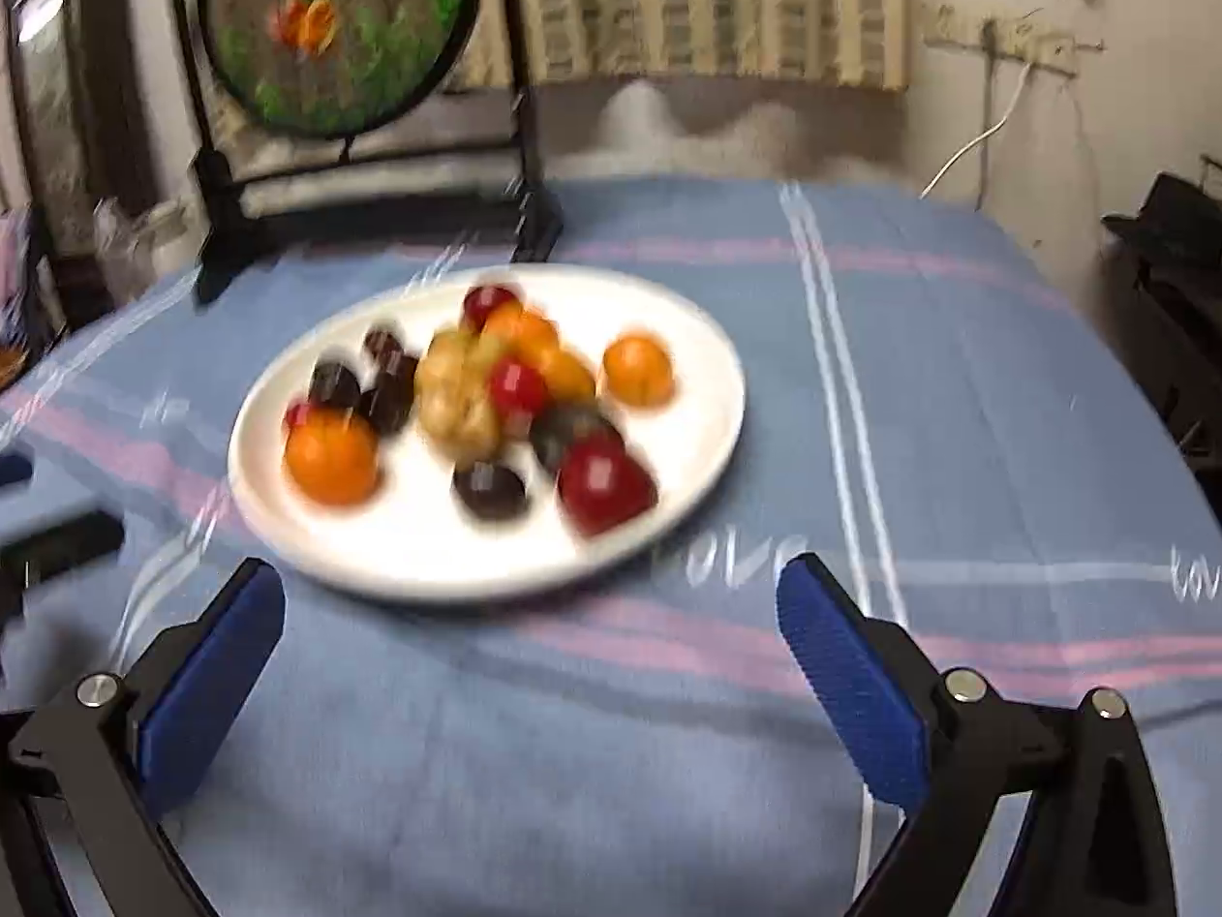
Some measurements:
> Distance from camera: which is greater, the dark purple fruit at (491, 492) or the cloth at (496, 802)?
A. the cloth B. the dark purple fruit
B
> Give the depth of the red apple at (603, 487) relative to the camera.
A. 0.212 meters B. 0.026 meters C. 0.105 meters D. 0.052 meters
A
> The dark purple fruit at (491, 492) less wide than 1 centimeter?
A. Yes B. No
B
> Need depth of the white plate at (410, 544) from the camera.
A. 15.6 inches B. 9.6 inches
B
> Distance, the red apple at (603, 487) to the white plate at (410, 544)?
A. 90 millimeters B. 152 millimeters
A
